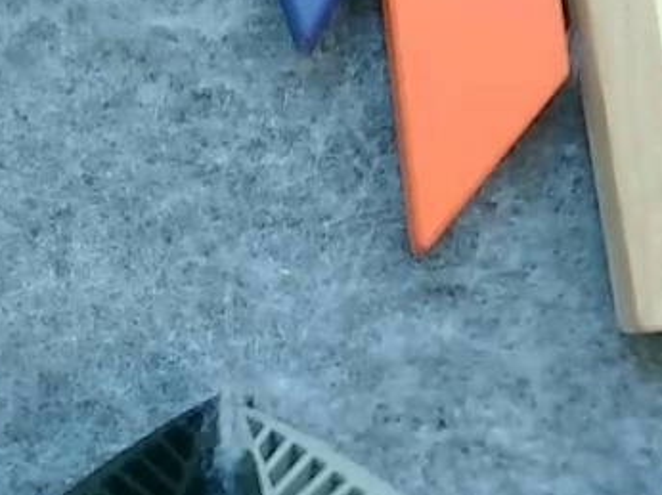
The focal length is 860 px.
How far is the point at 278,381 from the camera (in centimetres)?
12.9

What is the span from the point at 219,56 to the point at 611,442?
0.272ft

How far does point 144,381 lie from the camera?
0.129m

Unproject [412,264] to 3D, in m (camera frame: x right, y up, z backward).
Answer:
(0.012, -0.003, -0.132)

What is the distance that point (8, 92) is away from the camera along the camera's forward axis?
5.29 inches

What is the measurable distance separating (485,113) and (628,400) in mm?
47

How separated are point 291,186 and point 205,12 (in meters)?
0.031

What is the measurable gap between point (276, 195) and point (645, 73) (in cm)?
5.7

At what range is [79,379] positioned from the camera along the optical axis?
0.129m

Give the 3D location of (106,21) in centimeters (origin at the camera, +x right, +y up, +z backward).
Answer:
(-3.5, 3.5, -13.6)

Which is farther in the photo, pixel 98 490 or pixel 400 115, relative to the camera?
pixel 400 115

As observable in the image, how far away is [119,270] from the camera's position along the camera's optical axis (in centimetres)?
13.1

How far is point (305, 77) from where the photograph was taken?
0.135 metres

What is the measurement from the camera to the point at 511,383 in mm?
129

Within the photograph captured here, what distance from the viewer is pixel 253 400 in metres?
0.129

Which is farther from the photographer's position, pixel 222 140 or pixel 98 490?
pixel 222 140

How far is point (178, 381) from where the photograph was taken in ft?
0.424

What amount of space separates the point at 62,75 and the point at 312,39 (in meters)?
0.040

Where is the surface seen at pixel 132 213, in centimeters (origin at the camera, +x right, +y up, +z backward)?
(-3.1, 0.5, -13.2)

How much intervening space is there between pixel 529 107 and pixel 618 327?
0.115 ft
